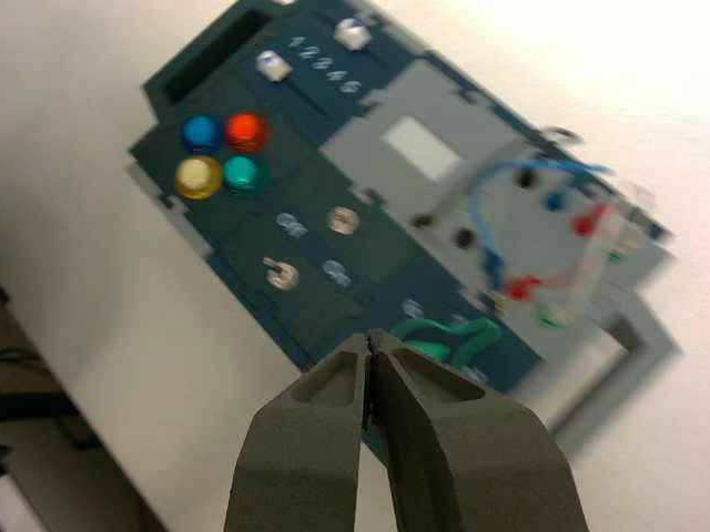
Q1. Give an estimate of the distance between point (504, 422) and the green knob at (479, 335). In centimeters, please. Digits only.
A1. 21

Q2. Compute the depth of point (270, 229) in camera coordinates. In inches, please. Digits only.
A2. 13

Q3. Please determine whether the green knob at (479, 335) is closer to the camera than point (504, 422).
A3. No

